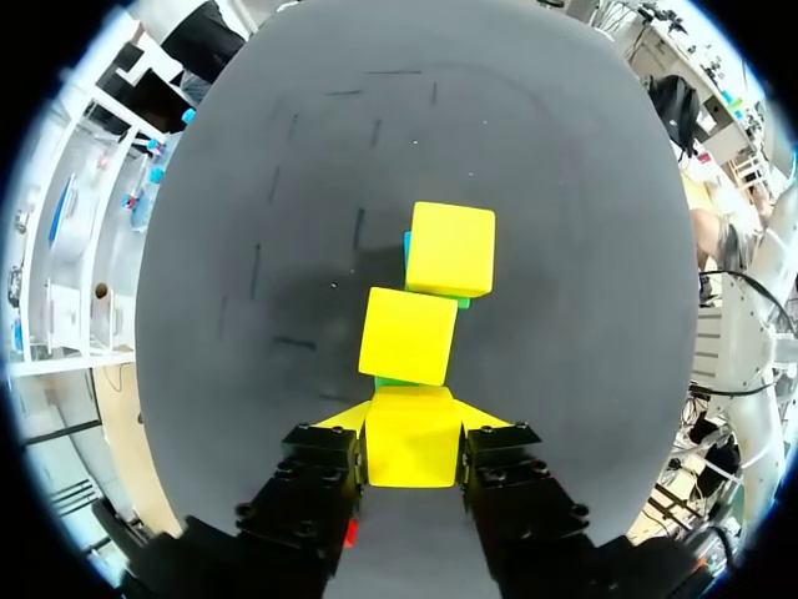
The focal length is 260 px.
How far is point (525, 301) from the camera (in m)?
0.17
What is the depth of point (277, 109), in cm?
19.1
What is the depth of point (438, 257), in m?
0.09
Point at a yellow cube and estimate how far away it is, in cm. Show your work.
Location: (450, 262)
Edge pixels: (410, 246), (492, 255)
Size in pixels = √((492 - 410)² + (255 - 246)²) = 82 px
Real size ≈ 2.9 cm
Depth = focal length × real size / size in pixels = 260 × 2.9 / 82 = 9.2 cm
